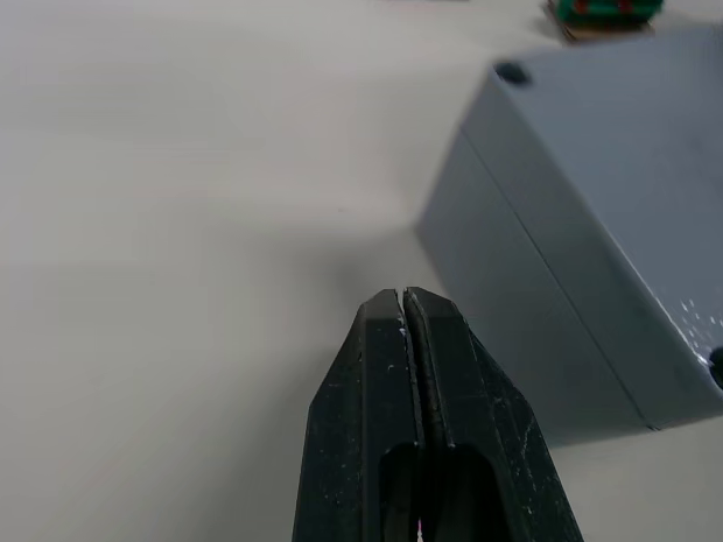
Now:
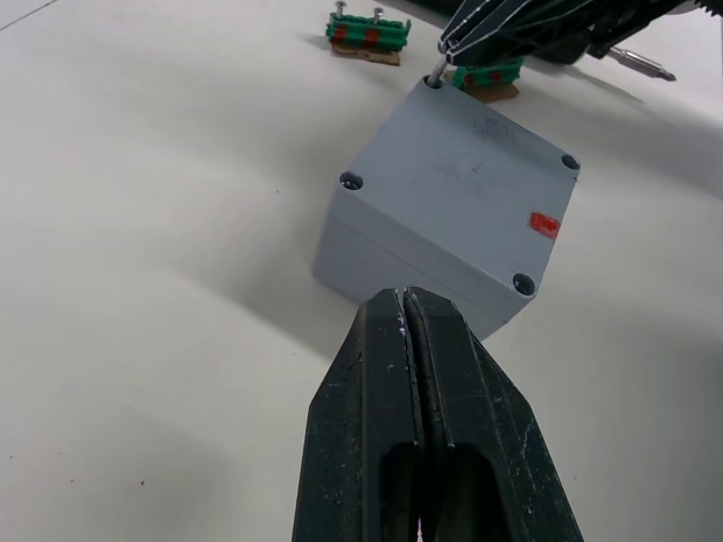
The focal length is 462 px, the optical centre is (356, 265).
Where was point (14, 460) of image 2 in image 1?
out of view
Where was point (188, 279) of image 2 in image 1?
[243, 385]
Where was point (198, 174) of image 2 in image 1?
[227, 202]
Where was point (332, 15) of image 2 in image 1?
out of view
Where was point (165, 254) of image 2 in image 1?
[199, 348]
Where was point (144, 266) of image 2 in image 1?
[170, 375]
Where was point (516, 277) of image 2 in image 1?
moved
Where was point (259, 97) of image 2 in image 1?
[291, 70]
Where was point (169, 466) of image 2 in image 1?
out of view
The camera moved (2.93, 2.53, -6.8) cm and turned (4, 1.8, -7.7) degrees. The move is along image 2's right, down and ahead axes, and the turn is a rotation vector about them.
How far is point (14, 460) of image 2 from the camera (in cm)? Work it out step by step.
In image 1: out of view, so can't triangulate
Depth by eye ≈ 12.7 cm
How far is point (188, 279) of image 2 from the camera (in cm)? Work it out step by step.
In image 1: (243, 385)
Lens distortion: small
Without the rotation = (243, 385) rotated by (-4, -1.8, 7.7) degrees = (207, 403)
Parallax in y = 403 - 279 = 124 px
Pixels from centre = 403 - 265 = 138 px
Depth = (focal length × move down - pixels from centre × move ahead) / parallax = (462 × 2.53 - 138 × (-6.8)) / 124 = (1168.86 - (-938.4)) / 124 = 2107.26 / 124 = 17.0 cm
